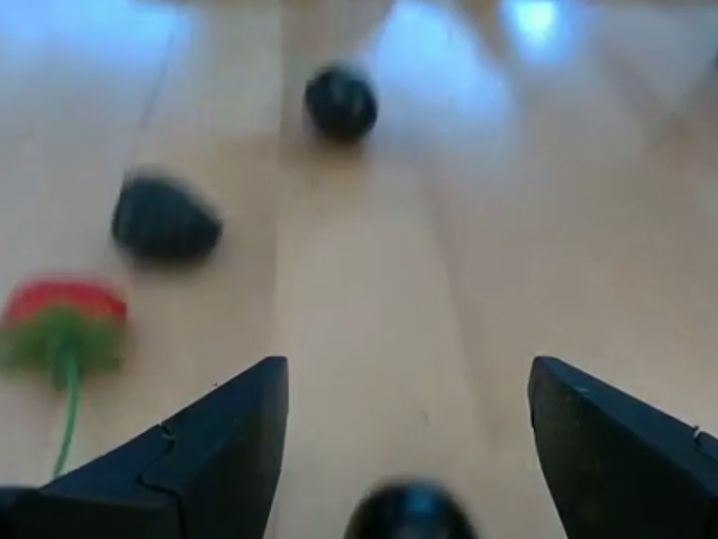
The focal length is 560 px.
- between the dark berry at pixel x=409, y=538 and the red strawberry at pixel x=58, y=319 which is further from camera
- the red strawberry
- Is the spot at pixel x=152, y=30 or is the spot at pixel x=659, y=452 the farther one from the camera?
- the spot at pixel x=152, y=30
- closer one? the spot at pixel x=637, y=146 / the spot at pixel x=19, y=301
- the spot at pixel x=19, y=301
